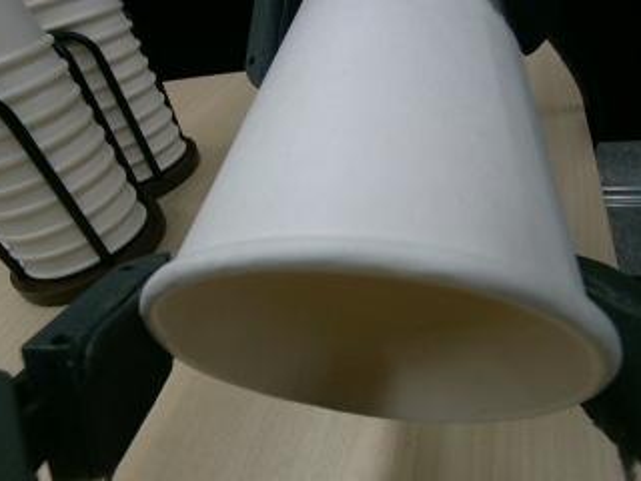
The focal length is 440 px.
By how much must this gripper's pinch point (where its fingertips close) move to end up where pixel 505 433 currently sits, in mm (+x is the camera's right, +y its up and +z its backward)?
(57, -61, -41)

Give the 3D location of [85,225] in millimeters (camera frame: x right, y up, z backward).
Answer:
(-137, 9, -251)

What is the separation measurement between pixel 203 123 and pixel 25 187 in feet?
0.792

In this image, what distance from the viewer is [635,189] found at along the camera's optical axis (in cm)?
128.2

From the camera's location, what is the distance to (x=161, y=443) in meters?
0.182

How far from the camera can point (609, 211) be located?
1.232m

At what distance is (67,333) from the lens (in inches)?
2.58

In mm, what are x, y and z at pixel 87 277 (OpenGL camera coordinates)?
(-143, -23, -265)

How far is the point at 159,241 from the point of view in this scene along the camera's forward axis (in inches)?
11.65

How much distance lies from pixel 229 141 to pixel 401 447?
0.316 metres

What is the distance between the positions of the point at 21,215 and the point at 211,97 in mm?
310

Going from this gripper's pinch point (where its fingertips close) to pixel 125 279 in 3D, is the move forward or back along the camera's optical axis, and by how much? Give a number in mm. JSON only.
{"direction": "back", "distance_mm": 31}

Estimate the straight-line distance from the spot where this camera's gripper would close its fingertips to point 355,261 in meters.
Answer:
0.065

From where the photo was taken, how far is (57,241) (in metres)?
0.253

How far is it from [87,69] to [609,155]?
1612mm

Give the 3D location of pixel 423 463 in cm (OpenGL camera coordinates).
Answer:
(3.6, -7.9, -15.3)

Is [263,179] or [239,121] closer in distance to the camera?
[263,179]

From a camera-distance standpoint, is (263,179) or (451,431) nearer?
(263,179)

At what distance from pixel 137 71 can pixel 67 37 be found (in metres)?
0.054

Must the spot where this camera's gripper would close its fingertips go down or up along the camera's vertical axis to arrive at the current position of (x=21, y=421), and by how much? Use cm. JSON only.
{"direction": "down", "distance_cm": 1.7}

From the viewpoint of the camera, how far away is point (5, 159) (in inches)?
8.68

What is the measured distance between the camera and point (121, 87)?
309 millimetres

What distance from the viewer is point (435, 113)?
0.066 metres

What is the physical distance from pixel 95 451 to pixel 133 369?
14 millimetres

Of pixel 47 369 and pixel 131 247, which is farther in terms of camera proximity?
pixel 131 247

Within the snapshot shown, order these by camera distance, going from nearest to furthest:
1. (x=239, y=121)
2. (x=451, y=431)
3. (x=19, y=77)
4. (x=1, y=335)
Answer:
(x=451, y=431) < (x=19, y=77) < (x=1, y=335) < (x=239, y=121)

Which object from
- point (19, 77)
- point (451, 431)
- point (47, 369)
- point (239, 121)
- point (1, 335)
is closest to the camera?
point (47, 369)
